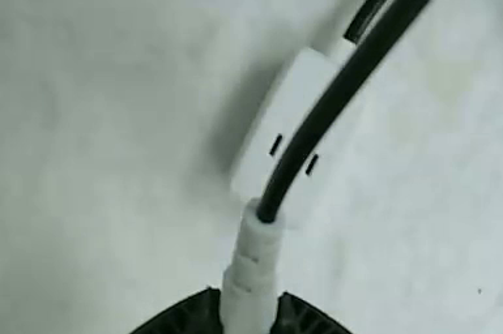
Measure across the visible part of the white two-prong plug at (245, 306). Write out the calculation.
Real span ≈ 1.2 cm
Endpoints: (220, 302), (277, 311)
Span in pixels = √((277 - 220)² + (311 - 302)²) = 58 px
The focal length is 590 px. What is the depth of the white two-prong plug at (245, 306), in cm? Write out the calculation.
Distance from the camera = focal length × real span / span in pixels = 590 × 1.2 / 58 = 12.2 cm
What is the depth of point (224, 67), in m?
0.187
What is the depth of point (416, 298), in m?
0.200
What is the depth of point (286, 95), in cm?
17.0
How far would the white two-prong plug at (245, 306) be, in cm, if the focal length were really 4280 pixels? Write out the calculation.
Distance from the camera = focal length × real span / span in pixels = 4280 × 1.2 / 58 = 88.6 cm
